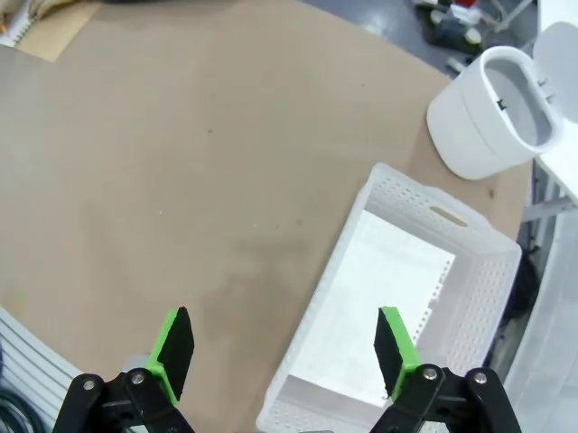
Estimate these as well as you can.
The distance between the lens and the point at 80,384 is 79 mm.
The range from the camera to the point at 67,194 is 348 mm.
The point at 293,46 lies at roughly 399 mm from the camera.
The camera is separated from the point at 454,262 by 385 mm.
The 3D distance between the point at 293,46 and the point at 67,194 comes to 355 mm.
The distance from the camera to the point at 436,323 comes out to 375 mm.
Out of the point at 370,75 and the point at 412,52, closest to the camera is the point at 370,75.
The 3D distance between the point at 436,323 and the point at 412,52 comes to 1520 mm.
